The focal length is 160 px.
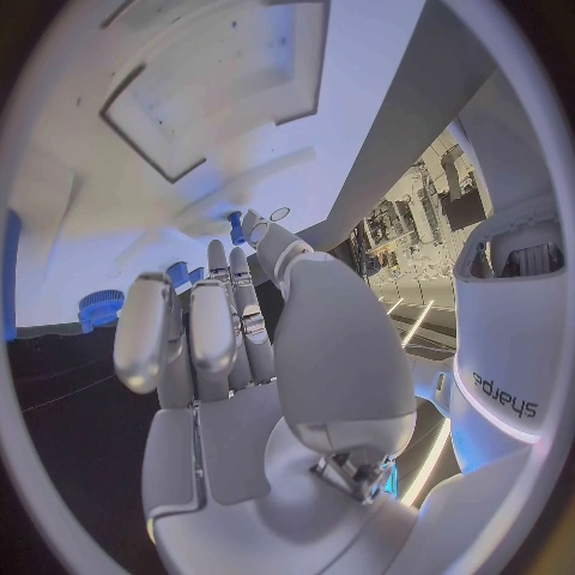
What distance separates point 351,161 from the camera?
132mm

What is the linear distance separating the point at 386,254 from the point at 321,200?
3.618m

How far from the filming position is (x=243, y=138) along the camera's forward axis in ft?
0.224

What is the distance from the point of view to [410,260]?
273.3 cm

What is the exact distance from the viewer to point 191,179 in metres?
0.076

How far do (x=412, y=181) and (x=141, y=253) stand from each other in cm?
280.1

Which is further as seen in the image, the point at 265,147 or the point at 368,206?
the point at 368,206

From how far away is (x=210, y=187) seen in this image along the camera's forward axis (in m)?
0.089

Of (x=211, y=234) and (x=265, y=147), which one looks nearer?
(x=265, y=147)

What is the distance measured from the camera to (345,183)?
174 millimetres

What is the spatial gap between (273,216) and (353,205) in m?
0.181

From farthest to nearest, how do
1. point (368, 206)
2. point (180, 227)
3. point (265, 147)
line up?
point (368, 206) > point (180, 227) > point (265, 147)

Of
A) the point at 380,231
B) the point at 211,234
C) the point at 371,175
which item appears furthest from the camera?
the point at 380,231

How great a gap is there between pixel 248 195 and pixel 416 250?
144.85 inches

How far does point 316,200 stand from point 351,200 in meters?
0.094

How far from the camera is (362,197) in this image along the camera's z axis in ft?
0.788

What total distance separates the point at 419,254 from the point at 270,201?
366.4cm

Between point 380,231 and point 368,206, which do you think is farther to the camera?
point 380,231

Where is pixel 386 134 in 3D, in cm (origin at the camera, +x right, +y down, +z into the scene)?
(9.6, -11.4, 10.6)

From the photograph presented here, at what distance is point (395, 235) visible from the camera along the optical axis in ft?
9.093

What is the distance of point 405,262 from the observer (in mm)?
2836

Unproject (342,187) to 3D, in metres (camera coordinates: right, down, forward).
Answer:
(0.074, -0.099, 0.179)

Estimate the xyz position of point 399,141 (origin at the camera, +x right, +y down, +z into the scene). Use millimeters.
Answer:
(128, -128, 122)
